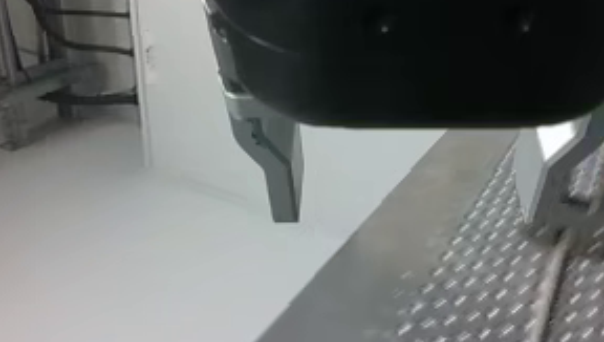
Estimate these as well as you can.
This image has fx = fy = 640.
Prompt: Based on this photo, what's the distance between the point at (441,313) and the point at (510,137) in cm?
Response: About 27cm apart.

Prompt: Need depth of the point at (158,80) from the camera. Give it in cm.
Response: Looks like 166cm.

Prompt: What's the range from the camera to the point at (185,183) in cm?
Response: It's about 180cm away.

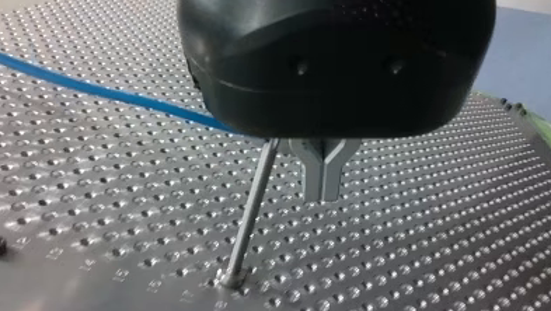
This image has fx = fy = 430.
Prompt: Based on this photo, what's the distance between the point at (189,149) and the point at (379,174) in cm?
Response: About 19cm apart.

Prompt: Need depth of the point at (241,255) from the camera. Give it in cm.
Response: Looks like 26cm.

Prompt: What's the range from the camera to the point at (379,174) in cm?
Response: It's about 43cm away.

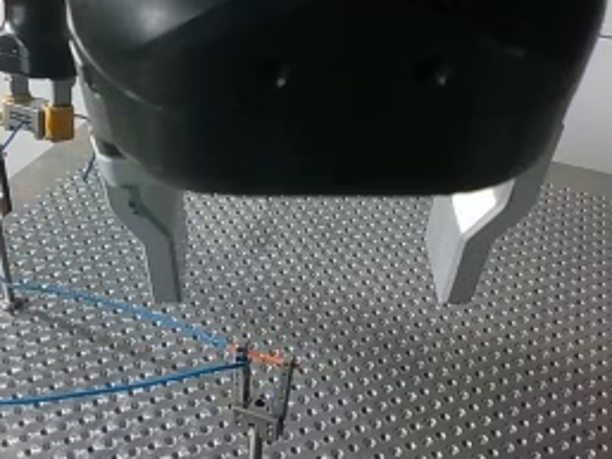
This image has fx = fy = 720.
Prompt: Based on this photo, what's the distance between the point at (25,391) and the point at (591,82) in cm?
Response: About 111cm apart.

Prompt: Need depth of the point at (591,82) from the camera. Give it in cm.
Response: Looks like 132cm.

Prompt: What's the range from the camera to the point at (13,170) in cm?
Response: It's about 191cm away.

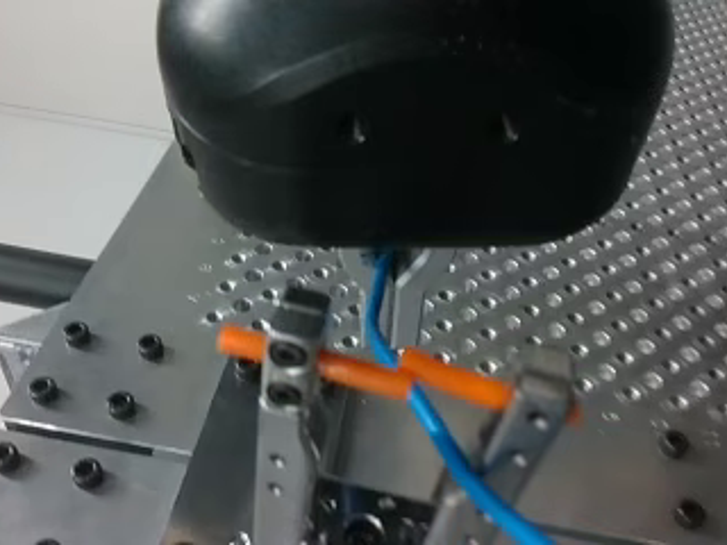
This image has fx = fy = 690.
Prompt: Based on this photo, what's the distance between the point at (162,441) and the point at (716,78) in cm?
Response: About 49cm apart.

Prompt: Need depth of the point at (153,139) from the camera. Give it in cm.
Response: Looks like 159cm.

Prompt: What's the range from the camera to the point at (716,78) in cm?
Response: It's about 54cm away.

